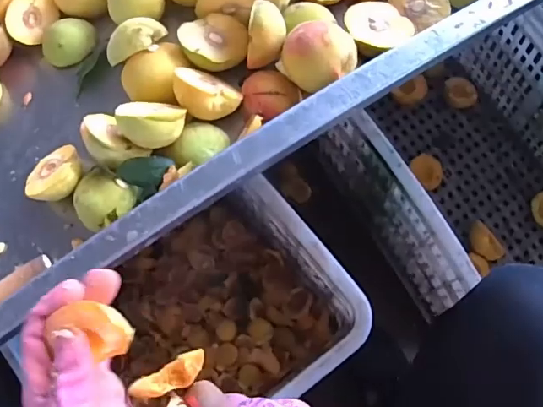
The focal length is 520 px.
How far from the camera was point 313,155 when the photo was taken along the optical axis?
84.0 cm

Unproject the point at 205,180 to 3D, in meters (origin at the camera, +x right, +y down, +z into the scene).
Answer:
(-0.050, -0.018, 0.393)

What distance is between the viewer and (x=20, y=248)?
1.443 feet

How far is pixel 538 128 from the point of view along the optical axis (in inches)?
30.76

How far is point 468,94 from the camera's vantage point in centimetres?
84.5

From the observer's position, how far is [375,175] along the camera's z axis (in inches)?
27.55

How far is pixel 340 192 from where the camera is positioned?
0.841 m

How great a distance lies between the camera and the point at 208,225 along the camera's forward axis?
0.785 m

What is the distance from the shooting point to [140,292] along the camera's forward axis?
2.541ft

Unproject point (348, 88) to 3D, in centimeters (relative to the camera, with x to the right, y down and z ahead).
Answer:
(6.3, -9.3, 41.1)

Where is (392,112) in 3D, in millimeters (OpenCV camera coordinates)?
(208, -157, 870)

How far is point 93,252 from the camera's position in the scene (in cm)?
38.1
